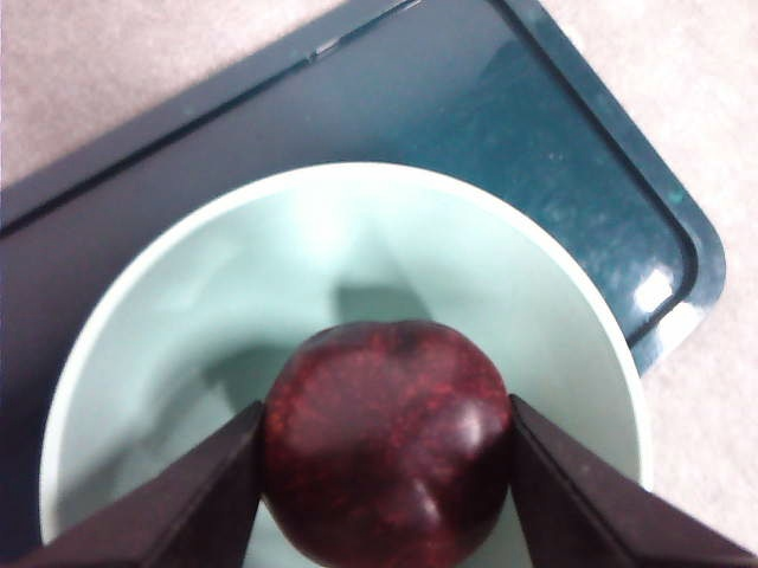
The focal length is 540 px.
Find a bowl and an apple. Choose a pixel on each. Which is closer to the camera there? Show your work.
Bowl: at (303, 251), depth ≈ 14.0 cm
Apple: at (387, 419), depth ≈ 10.1 cm
Depths: 10.1 < 14.0
Answer: apple
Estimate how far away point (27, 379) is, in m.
0.148
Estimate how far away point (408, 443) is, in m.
0.099
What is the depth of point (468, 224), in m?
0.130
